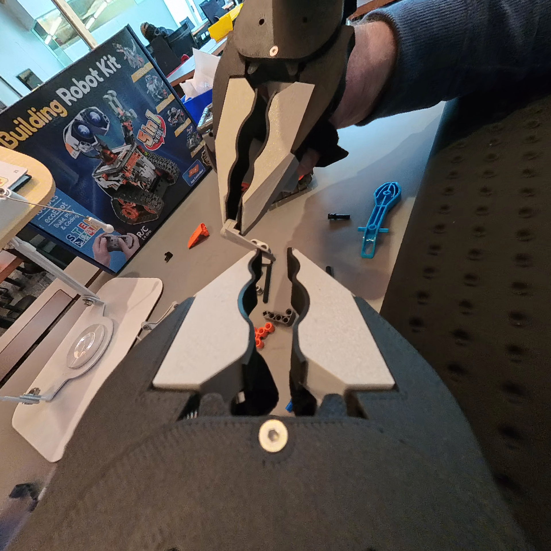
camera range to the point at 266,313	22.6 cm
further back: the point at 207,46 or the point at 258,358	the point at 207,46
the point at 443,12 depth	17.6 cm
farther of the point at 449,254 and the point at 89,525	the point at 449,254
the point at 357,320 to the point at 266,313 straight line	14.9 cm
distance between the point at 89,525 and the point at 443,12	32.0 cm
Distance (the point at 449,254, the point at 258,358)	17.5 cm
